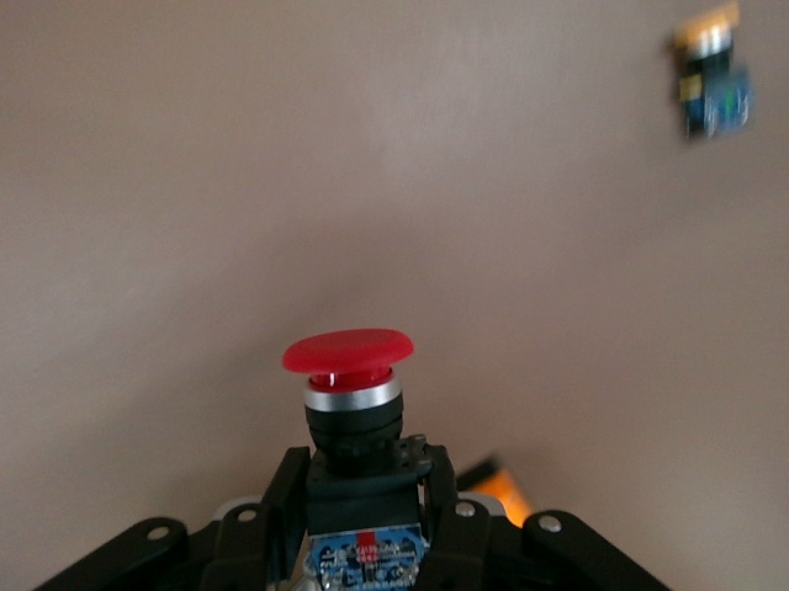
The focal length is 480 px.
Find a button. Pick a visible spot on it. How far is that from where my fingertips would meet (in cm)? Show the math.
Where the fingertips would meet: at (365, 470), depth ≈ 16.4 cm
Button: at (348, 366), depth ≈ 13.3 cm
Forward = object depth - fingertip depth = 13.3 - 16.4 = -3.1 cm
Right of the fingertips ≈ -0.3 cm
Down from the fingertips ≈ -4.1 cm
Distance = √(forward² + right² + down²) = √((-3.1)² + (-0.3)² + (-4.1)²) = 5.1 cm
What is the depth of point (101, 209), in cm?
37.3
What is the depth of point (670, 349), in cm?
41.5
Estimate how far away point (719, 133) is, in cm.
37.1
